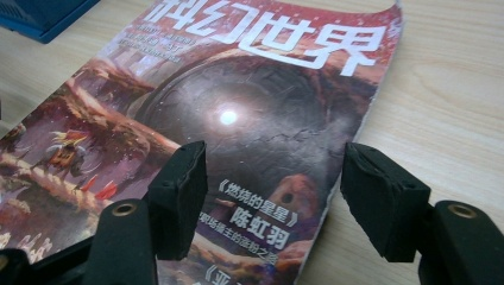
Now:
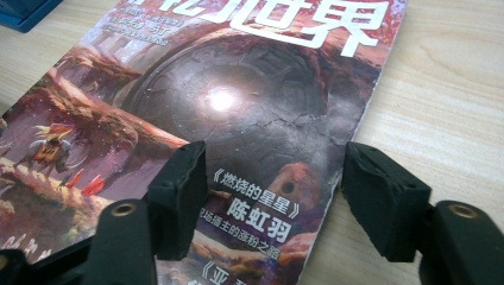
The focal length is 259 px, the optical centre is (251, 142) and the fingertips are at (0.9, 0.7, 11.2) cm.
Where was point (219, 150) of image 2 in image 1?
[224, 162]
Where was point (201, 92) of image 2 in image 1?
[210, 107]
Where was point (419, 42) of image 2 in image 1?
[412, 69]
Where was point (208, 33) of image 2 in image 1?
[218, 53]
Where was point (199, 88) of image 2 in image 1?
[207, 103]
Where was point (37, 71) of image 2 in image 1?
[56, 81]
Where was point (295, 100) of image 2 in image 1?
[296, 117]
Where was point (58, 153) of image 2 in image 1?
[73, 158]
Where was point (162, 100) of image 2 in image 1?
[173, 113]
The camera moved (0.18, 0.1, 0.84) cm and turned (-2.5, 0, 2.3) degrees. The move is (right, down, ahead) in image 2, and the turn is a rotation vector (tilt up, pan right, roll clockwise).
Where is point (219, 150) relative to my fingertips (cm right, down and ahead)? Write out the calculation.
Same point in image 1: (224, 162)
Lens distortion: small
With the camera's turn undone = (224, 162) rotated by (2.5, 0, -2.3) degrees = (225, 152)
Shift in x = 225 - 219 = 6 px, too small to triangulate
Depth by eye ~ 9.9 cm
Right of the camera = (x - centre x) * depth / focal length = (219 - 251) * 9.9 / 259 = -1.2 cm
Down from the camera = (y - centre y) * depth / focal length = (150 - 142) * 9.9 / 259 = 0.3 cm
From the fingertips = (right, down, depth) - fingertips = (-1.2, 0.3, 9.9) - (0.9, 0.7, 11.2) = (-2.1, -0.4, -1.3) cm
Would the fingertips close on that exact spot? maybe
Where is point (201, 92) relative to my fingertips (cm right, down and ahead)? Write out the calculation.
Same point in image 1: (210, 107)
Lens distortion: small
With the camera's turn undone = (210, 107) rotated by (2.5, 0, -2.3) degrees = (208, 97)
Shift in x = 208 - 201 = 7 px, too small to triangulate
Depth by eye ~ 12.2 cm
Right of the camera = (x - centre x) * depth / focal length = (201 - 251) * 12.2 / 259 = -2.4 cm
Down from the camera = (y - centre y) * depth / focal length = (92 - 142) * 12.2 / 259 = -2.4 cm
From the fingertips = (right, down, depth) - fingertips = (-2.4, -2.4, 12.2) - (0.9, 0.7, 11.2) = (-3.3, -3.1, 1.0) cm
Would the fingertips close on that exact spot? no
